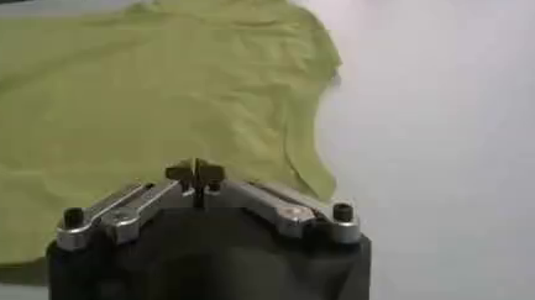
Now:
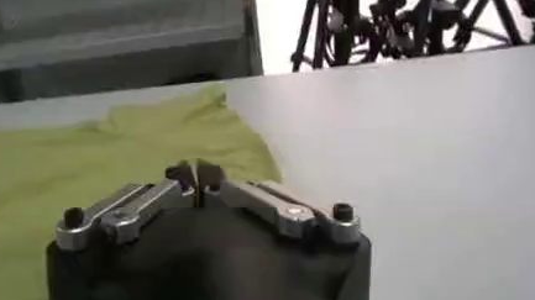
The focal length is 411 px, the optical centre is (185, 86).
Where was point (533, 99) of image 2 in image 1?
out of view
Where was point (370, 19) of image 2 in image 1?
out of view
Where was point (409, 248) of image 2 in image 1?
[454, 86]
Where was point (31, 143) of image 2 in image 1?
[79, 24]
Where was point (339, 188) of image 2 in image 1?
[385, 46]
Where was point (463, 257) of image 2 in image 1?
[508, 91]
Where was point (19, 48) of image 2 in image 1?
out of view
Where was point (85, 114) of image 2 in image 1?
[129, 1]
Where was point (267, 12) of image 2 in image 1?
out of view
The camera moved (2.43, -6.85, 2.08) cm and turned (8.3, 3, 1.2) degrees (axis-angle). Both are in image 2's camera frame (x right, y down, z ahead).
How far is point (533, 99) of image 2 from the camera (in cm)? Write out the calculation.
In image 1: out of view, so can't triangulate
Estimated depth ≈ 39.1 cm
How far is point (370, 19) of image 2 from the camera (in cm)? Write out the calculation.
In image 1: out of view, so can't triangulate
Estimated depth ≈ 105.8 cm
